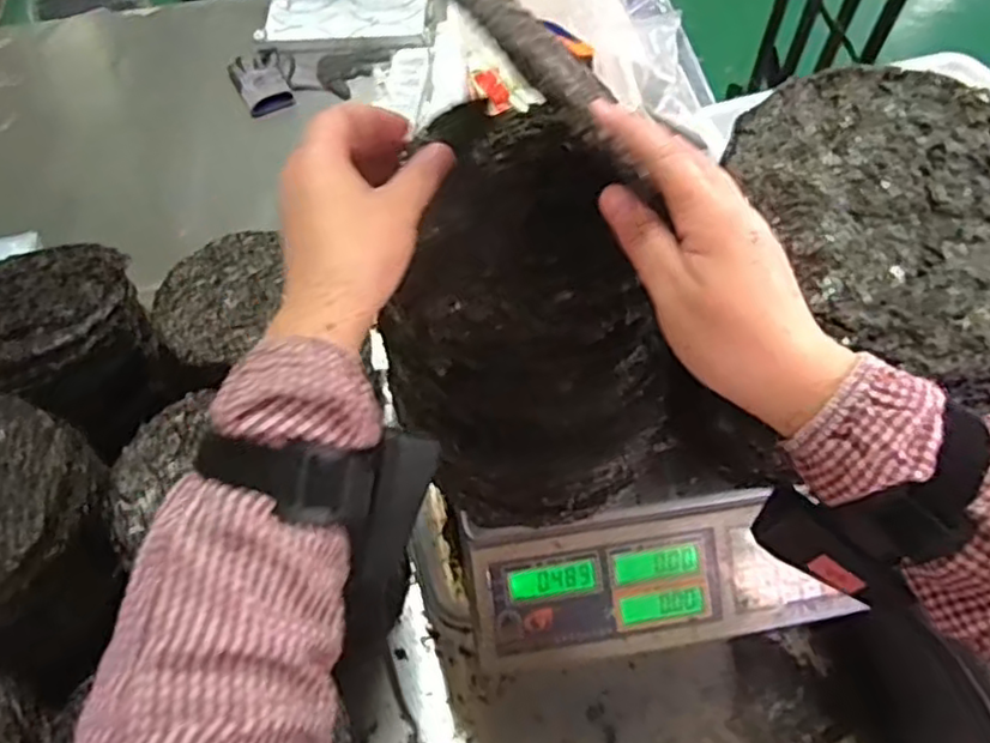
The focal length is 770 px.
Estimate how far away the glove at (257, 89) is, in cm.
137.4
